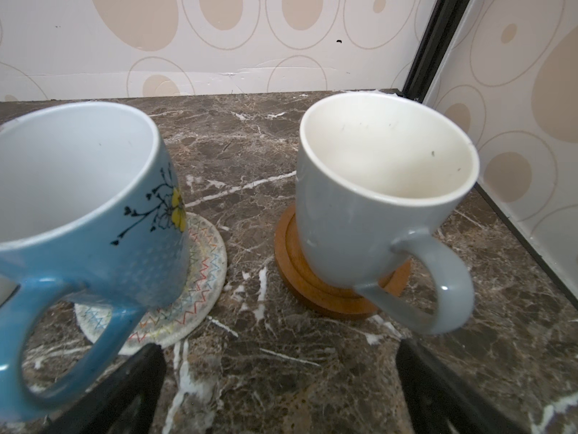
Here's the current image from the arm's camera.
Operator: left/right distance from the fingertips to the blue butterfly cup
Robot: left 116 millimeters
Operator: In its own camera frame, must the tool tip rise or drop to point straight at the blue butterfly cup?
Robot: up
